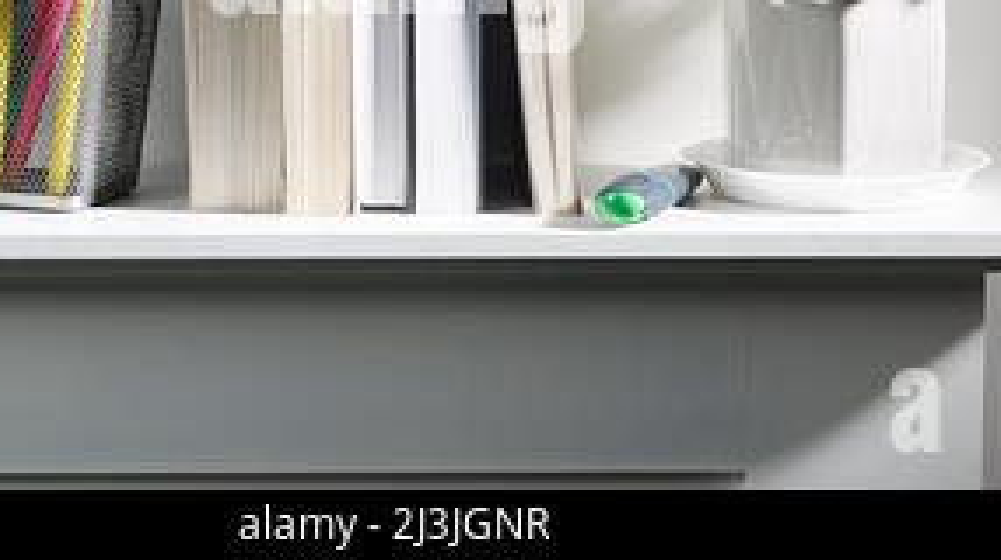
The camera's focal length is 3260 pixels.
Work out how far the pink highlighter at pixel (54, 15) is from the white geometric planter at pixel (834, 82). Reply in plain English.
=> Looks like 0.31 m.
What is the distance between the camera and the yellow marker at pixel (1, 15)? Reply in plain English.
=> 1.31 m or so.
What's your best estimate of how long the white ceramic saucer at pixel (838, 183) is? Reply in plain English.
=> I'd guess 0.12 m.
